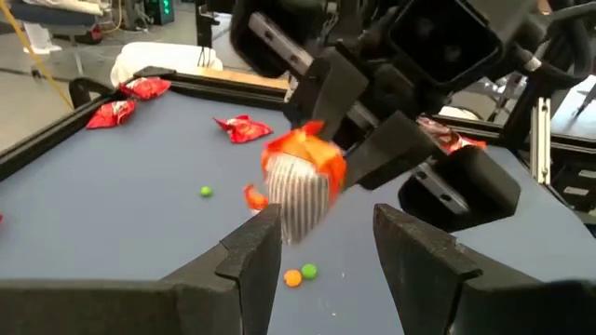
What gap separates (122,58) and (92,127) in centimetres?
123.7

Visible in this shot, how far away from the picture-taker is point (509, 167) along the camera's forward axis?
1.695 ft

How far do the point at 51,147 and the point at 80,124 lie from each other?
0.061 m

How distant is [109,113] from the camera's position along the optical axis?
1.508ft

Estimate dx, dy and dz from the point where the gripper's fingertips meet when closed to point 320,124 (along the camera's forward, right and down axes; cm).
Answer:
(3.6, 0.0, -4.1)

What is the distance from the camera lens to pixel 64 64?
105.49 inches

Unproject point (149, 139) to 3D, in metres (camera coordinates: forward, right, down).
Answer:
(0.441, -0.222, -0.046)

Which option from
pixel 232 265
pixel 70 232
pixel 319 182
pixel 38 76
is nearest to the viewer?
pixel 232 265

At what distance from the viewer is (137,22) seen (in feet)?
11.875

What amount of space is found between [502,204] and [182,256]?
26.3 centimetres

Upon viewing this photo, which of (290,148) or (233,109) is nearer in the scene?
(290,148)

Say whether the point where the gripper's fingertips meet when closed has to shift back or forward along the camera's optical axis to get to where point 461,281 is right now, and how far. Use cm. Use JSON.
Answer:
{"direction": "back", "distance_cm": 5.2}

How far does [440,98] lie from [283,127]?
1.256ft

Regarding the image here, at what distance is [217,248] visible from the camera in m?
0.072

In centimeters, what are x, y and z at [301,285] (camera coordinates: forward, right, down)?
(27.9, 0.1, 10.7)

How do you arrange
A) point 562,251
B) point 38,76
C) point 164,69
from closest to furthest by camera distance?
point 562,251
point 164,69
point 38,76

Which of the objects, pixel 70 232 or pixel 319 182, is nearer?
pixel 319 182

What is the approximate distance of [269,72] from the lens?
0.193 m

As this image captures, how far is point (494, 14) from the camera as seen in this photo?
0.125 meters

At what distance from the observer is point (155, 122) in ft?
1.584

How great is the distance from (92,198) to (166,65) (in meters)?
1.212

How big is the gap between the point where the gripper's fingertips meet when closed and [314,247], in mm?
219

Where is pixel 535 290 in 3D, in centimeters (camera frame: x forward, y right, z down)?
(4.1, 3.2, 1.7)

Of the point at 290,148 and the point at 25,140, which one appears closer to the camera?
the point at 290,148

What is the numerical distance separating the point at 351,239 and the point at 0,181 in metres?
0.398

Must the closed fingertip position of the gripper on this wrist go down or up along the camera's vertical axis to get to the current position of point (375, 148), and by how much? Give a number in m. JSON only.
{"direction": "up", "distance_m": 0.030}

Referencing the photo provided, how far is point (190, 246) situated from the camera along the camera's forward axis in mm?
299
